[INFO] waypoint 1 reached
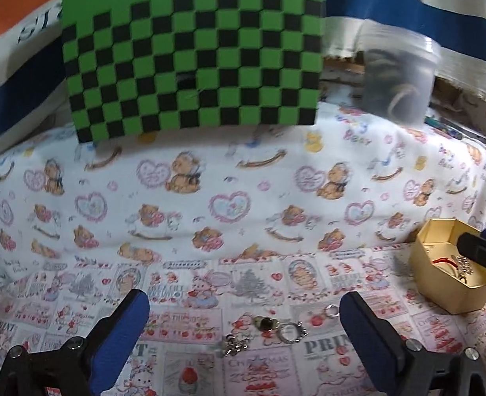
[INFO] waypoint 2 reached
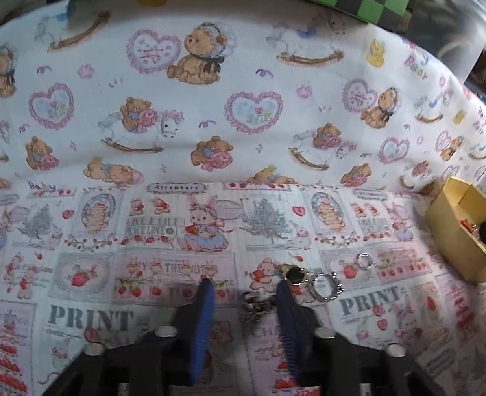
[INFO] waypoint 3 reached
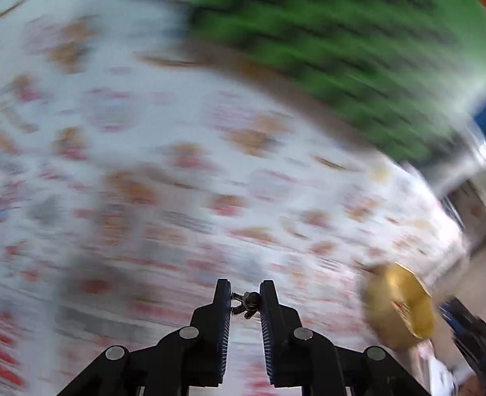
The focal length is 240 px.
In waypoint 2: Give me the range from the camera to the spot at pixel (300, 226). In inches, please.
6.7

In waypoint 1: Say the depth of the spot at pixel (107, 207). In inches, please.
7.8

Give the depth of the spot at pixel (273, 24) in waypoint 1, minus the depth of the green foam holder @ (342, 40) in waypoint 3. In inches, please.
1.3

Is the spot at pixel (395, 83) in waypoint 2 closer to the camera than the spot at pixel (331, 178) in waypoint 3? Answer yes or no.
Yes

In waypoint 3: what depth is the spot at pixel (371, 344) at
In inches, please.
8.5

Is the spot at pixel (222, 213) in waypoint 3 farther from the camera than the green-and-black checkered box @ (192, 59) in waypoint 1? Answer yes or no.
Yes

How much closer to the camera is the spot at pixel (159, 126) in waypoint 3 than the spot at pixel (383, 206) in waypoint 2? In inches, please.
2.5

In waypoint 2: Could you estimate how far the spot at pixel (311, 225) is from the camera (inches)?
6.8

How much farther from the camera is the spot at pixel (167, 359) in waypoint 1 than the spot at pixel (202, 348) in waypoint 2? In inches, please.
2.7

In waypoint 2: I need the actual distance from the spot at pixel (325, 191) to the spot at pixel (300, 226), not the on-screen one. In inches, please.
2.0

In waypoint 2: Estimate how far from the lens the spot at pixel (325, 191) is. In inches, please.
7.9

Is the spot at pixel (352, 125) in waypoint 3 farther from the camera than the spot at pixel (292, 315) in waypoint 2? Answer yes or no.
Yes

